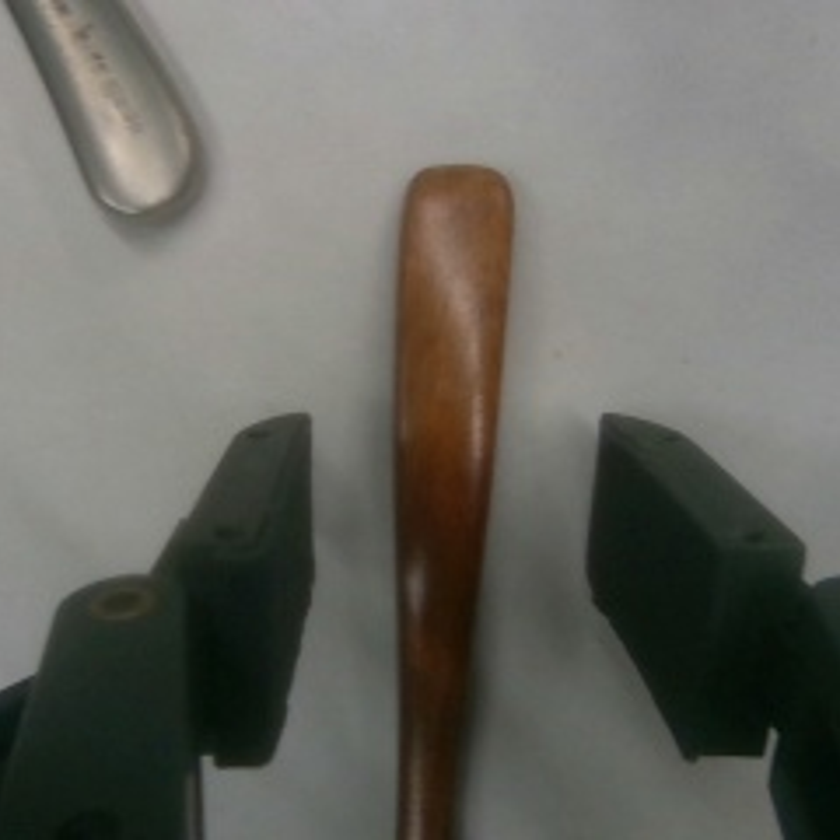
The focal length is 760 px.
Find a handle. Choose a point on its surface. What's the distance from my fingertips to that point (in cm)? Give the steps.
Where the fingertips would meet: at (444, 464), depth ≈ 11.2 cm
Handle: at (460, 201), depth ≈ 10.7 cm
Ahead = object depth − fingertip depth = 10.7 − 11.2 = -0.5 cm
Right of the fingertips ≈ 0.2 cm
Down from the fingertips ≈ -3.7 cm
Distance = √(ahead² + right² + down²) = √((-0.5)² + 0.2² + (-3.7)²) = 3.7 cm
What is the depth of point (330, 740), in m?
0.117
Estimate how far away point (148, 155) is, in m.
0.116
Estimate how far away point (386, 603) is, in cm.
11.6
